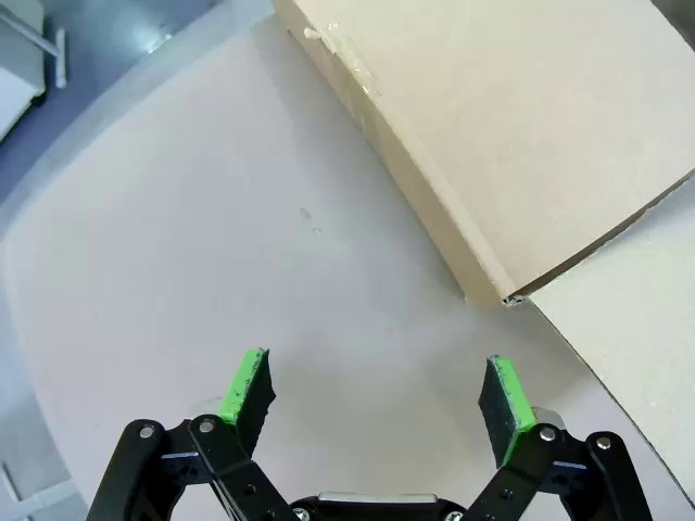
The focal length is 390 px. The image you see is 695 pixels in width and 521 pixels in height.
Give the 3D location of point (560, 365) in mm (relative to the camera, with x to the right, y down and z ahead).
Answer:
(144, 62, 223)

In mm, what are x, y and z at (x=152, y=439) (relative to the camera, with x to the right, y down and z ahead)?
(-49, 44, 89)

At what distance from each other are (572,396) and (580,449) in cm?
16.3

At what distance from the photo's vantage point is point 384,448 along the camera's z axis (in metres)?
0.22

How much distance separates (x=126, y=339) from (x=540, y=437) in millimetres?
246

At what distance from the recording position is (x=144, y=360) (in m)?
0.23

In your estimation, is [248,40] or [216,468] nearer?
[216,468]

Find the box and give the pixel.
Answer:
(521, 130)

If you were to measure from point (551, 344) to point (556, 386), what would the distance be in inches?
1.11

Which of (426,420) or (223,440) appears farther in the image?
(426,420)

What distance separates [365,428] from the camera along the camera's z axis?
0.728ft

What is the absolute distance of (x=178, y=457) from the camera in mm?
88

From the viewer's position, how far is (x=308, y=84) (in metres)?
0.26

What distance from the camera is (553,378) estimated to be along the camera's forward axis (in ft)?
0.72

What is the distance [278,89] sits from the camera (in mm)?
258

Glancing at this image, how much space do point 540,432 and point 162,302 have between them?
227 millimetres

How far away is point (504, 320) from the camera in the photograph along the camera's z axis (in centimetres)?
22.8
